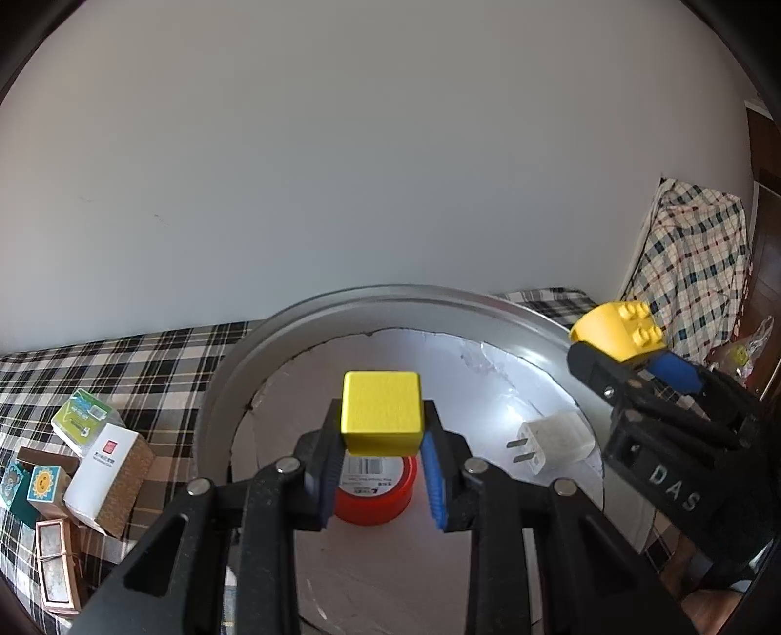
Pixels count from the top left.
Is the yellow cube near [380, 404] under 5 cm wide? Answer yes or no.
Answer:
Yes
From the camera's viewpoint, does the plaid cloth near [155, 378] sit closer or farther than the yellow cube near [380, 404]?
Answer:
Farther
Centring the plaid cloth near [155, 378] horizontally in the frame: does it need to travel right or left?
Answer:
Right
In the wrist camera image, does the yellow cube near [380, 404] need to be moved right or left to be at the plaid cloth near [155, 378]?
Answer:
Left
